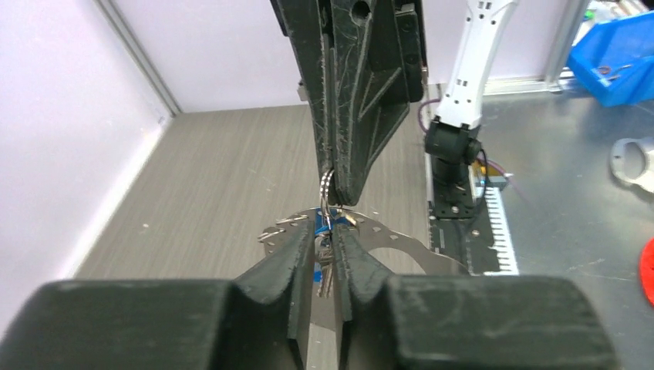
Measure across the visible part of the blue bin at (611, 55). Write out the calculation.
Real span ≈ 18.1 cm
Opposite edges: (610, 21), (610, 105)
Span in pixels = 105 - 21 = 84 px
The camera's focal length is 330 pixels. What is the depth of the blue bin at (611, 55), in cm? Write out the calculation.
Distance from the camera = focal length * real span / span in pixels = 330 * 18.1 / 84 = 71.1 cm
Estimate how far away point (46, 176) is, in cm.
65.9
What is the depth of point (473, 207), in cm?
59.4
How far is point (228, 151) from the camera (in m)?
0.838
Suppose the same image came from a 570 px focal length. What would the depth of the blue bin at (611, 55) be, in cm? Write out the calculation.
Distance from the camera = focal length * real span / span in pixels = 570 * 18.1 / 84 = 122.8 cm
